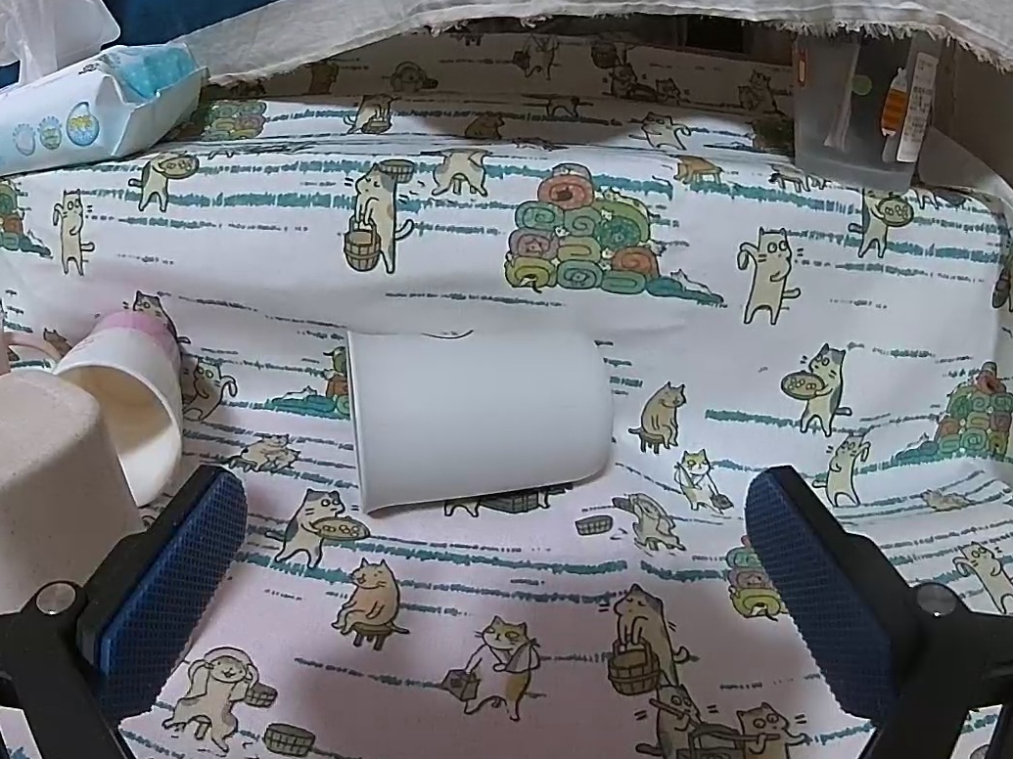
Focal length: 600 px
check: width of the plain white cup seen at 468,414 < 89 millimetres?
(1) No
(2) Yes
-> 2
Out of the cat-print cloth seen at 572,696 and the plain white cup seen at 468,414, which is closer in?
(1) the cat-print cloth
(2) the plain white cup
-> 1
